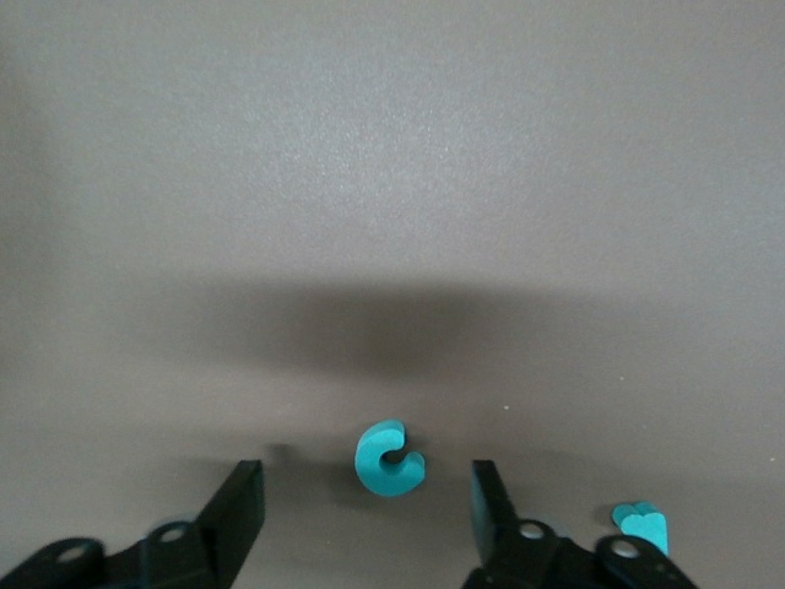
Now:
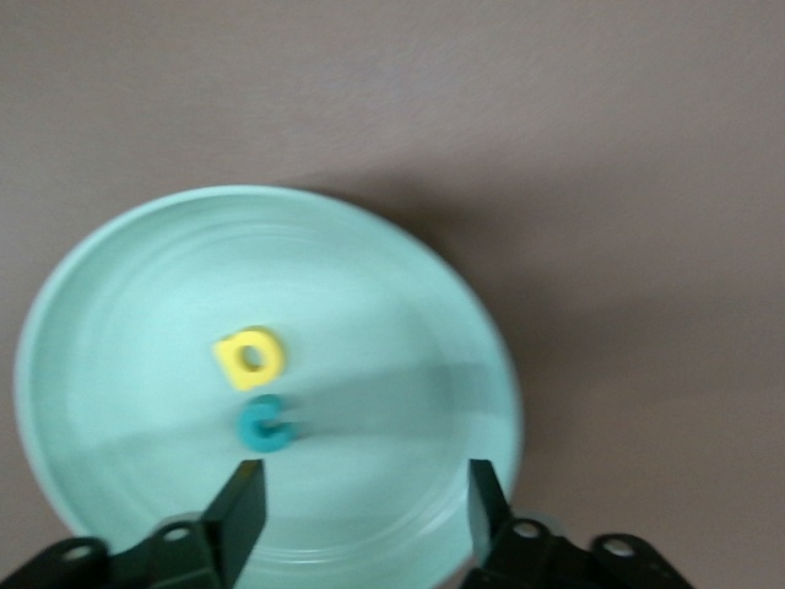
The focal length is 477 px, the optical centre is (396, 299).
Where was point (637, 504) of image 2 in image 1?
[103, 470]
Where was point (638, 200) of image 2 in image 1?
[169, 69]
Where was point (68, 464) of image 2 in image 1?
out of view
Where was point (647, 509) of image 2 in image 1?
[114, 481]
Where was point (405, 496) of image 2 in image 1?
out of view
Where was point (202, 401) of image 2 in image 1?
out of view
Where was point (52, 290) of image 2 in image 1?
out of view
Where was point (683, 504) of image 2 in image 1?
[160, 488]
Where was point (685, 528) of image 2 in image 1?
[156, 522]
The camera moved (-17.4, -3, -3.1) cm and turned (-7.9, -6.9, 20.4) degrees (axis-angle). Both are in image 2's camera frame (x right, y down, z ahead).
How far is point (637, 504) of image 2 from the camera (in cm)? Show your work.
In image 1: (103, 470)
Lens distortion: small
Corrected for the turn = (103, 470) rotated by (7.9, 6.9, -20.4) degrees = (245, 464)
Parallax in x = 245 - 637 = -392 px
Pixels from centre = 245 - 396 = -151 px
Depth = (focal length × move right - pixels from centre × move ahead) / parallax = (477 × (-17.4) - (-151) × (-3.1)) / (-392) = (-8299.8 - 468.1) / (-392) = -8767.9 / (-392) = 22.4 cm
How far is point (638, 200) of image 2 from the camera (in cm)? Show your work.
In image 1: (169, 69)
Lens distortion: small
Corrected for the turn = (169, 69) rotated by (7.9, 6.9, -20.4) degrees = (147, 87)
Parallax in x = 147 - 638 = -491 px
Pixels from centre = 147 - 396 = -249 px
Depth = (focal length × move right - pixels from centre × move ahead) / parallax = (477 × (-17.4) - (-249) × (-3.1)) / (-491) = (-8299.8 - 771.9) / (-491) = -9071.7 / (-491) = 18.5 cm
